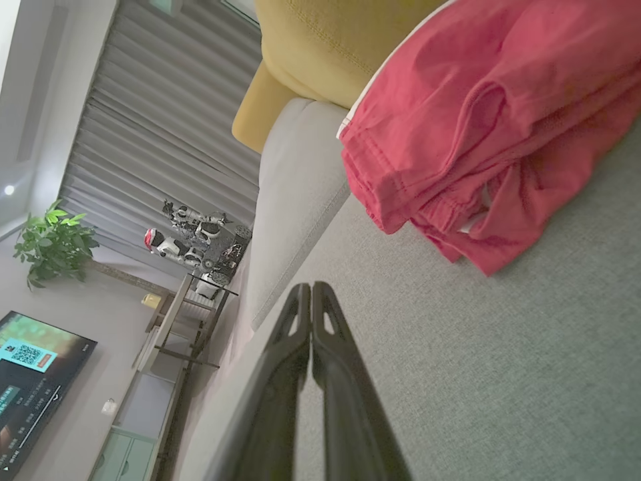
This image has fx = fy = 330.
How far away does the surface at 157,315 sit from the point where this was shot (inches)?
Approximately 117.3in.
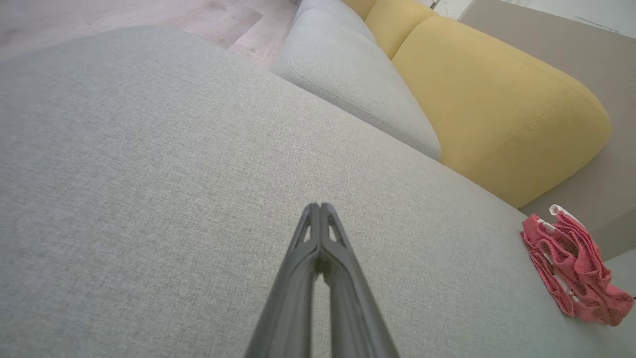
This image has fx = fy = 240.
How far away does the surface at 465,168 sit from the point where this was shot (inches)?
Approximately 29.0in.
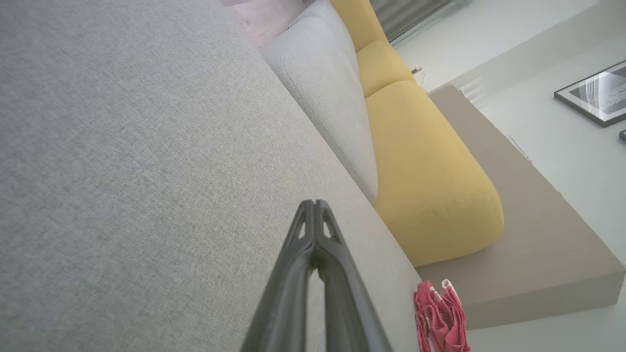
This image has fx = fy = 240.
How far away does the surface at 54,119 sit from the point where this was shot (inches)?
Approximately 4.9in.
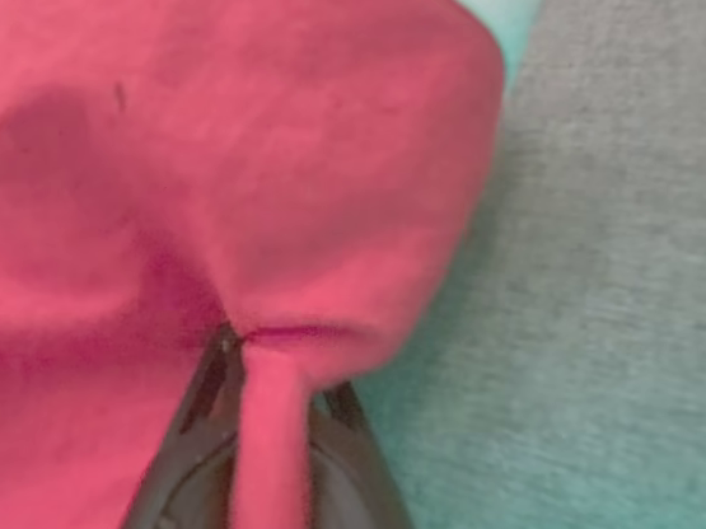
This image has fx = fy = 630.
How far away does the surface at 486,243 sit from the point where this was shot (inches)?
Approximately 4.4in.
